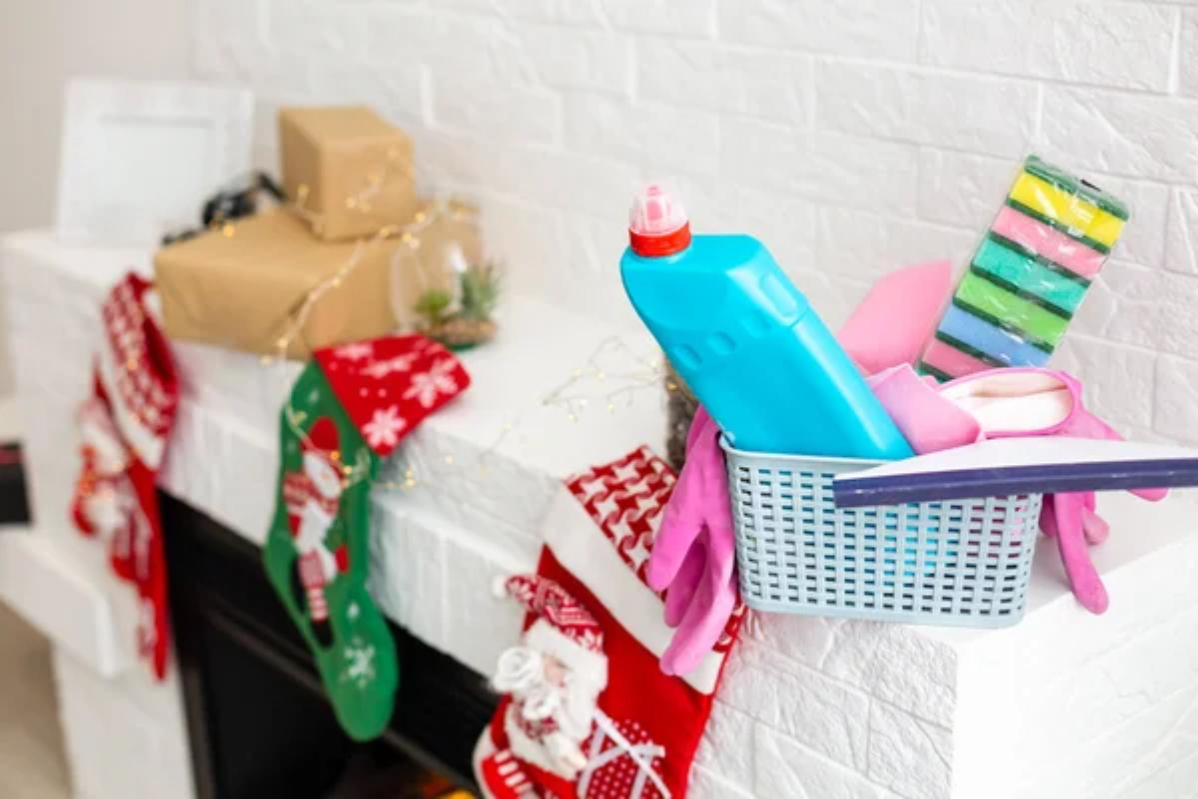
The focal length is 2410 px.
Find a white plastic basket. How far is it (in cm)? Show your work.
Pixel: (875, 550)
Edges: (735, 522), (1027, 574)
Size in the image = √((1027 - 735)² + (574 - 522)²) = 297 px
Real size ≈ 21.4 cm
Depth = focal length · real size / size in the image = 2410 · 21.4 / 297 = 173.6 cm
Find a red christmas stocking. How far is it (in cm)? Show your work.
Pixel: (128, 454)
Edges: (124, 278), (160, 678)
Size in the image = √((160 - 124)² + (678 - 278)²) = 402 px
Real size ≈ 43.3 cm
Depth = focal length · real size / size in the image = 2410 · 43.3 / 402 = 259.6 cm
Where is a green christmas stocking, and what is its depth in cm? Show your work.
Pixel: (336, 508)
Edges: (344, 728), (364, 344)
Size in the image = √((364 - 344)² + (728 - 344)²) = 385 px
Real size ≈ 35.8 cm
Depth = focal length · real size / size in the image = 2410 · 35.8 / 385 = 224.1 cm
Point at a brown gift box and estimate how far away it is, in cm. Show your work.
Pixel: (282, 278)
Edges: (162, 298), (478, 246)
Size in the image = √((478 - 162)² + (298 - 246)²) = 320 px
Real size ≈ 31.0 cm
Depth = focal length · real size / size in the image = 2410 · 31.0 / 320 = 233.5 cm
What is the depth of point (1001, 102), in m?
1.988
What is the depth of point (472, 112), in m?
2.478
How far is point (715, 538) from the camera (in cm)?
178.7
